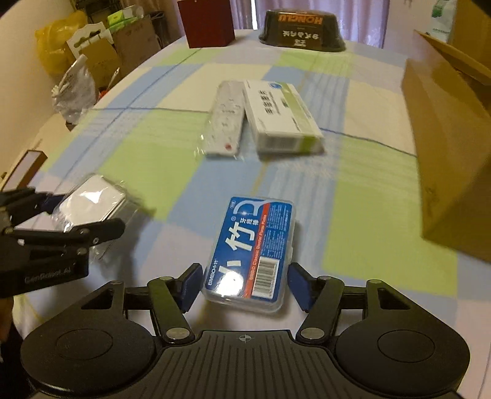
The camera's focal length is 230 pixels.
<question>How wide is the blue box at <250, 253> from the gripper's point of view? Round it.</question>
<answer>About 4cm across.</answer>
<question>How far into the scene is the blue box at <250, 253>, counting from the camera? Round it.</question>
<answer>13cm or so.</answer>
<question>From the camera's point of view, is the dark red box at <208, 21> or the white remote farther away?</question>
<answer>The dark red box is farther.</answer>
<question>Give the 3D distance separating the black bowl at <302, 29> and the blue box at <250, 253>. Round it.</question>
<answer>Around 50cm, point to point.</answer>
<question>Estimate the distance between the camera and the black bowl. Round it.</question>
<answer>Looks like 37cm.</answer>
